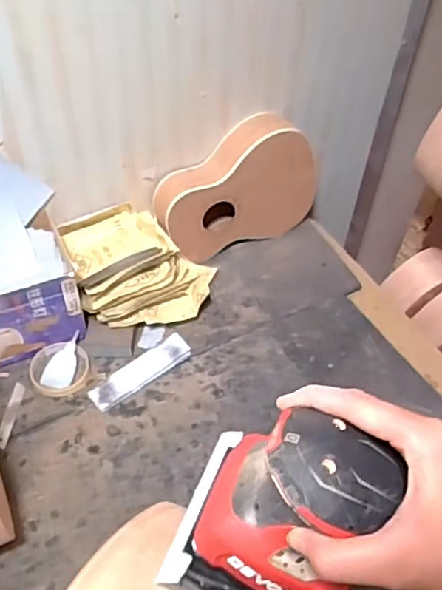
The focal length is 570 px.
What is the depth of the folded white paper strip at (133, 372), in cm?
81.5
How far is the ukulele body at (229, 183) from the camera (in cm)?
94.0
